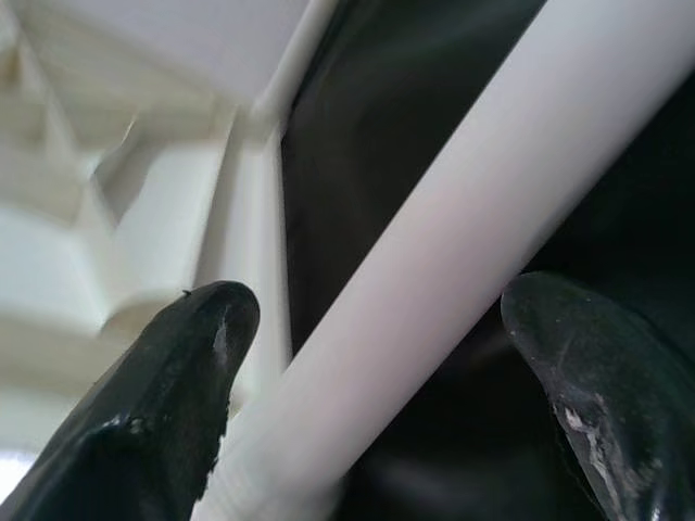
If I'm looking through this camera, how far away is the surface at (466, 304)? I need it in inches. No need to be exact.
roughly 4 inches
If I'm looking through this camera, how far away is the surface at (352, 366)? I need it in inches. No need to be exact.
roughly 4 inches
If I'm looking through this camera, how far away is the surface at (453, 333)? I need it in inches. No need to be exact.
roughly 4 inches
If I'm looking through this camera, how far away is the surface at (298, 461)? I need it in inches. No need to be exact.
roughly 4 inches
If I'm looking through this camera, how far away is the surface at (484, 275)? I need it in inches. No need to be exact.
roughly 4 inches
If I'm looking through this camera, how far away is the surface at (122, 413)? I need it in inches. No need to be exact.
roughly 2 inches
